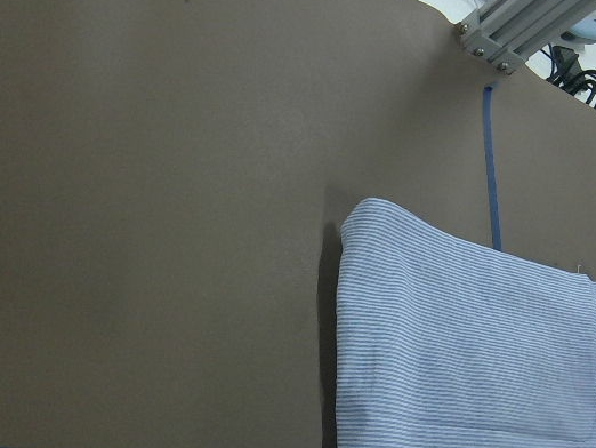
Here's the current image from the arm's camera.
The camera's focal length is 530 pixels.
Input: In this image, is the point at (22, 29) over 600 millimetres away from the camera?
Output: No.
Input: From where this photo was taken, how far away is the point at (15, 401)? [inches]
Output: 9.0
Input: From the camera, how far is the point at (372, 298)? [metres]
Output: 0.337
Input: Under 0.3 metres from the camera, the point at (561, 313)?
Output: No.
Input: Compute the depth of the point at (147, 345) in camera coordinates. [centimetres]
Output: 26.3
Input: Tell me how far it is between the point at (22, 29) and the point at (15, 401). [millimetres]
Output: 193
